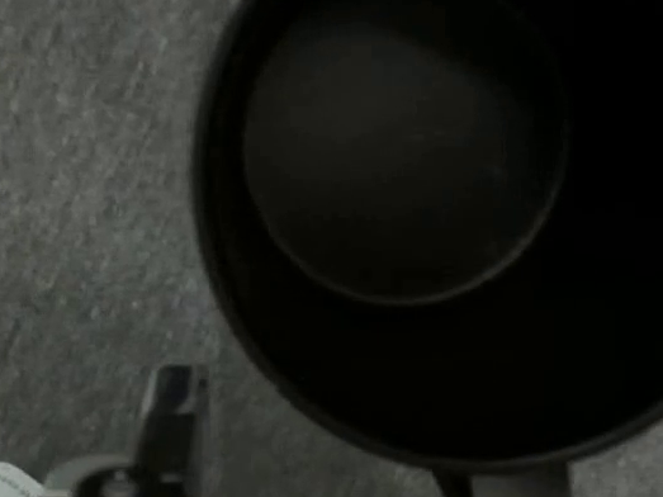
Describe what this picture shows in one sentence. A deep, round black container with a handle, seen from above, sits on a speckled grey surface, with part of a gripper at the lower left.
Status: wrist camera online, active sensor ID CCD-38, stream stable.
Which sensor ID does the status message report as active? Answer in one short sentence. The active sensor ID is CCD-38.
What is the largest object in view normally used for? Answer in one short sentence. It is normally used for holding food or liquid.
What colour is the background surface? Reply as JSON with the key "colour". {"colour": "grey"}
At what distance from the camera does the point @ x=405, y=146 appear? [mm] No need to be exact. The picture puts the point @ x=405, y=146 at a depth of 193 millimeters.
